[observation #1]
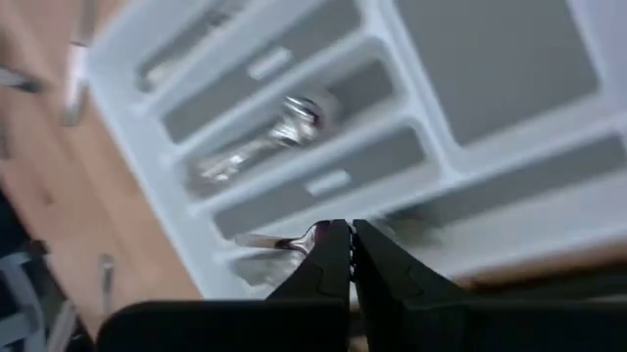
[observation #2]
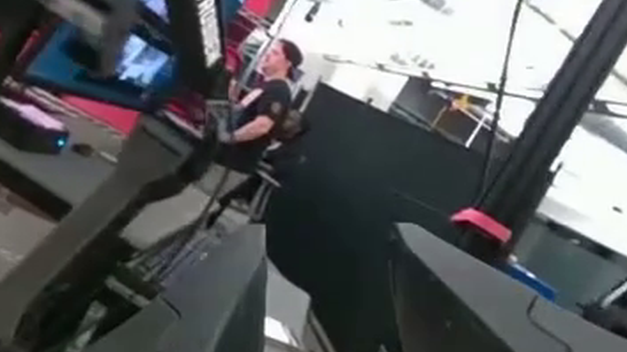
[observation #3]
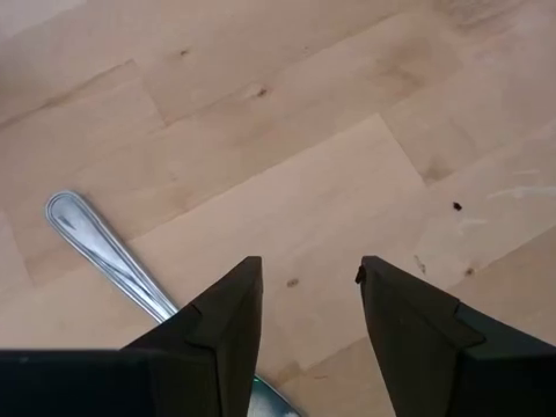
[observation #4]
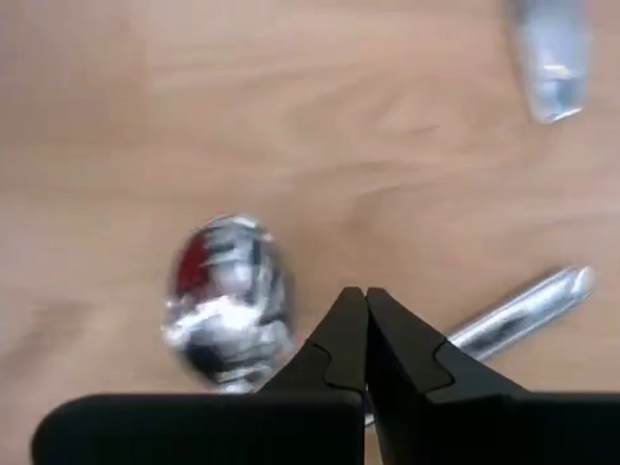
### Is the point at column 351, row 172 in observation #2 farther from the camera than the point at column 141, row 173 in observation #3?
Yes

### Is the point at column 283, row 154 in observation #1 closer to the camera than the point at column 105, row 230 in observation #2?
Yes

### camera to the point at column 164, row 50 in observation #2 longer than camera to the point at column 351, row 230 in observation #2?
No

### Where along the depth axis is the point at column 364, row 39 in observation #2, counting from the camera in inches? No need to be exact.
185 in

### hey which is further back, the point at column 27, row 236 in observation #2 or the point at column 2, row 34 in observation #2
The point at column 27, row 236 in observation #2

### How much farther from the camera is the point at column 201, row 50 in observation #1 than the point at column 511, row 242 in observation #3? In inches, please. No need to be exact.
3 in

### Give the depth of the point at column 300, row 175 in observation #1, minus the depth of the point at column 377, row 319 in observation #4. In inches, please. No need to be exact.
8 in

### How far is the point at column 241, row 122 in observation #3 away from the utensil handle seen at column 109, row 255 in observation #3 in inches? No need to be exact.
4 in

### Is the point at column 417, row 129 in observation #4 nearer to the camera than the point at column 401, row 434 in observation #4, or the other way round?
The point at column 401, row 434 in observation #4

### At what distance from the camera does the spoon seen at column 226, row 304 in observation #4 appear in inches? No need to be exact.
4 in

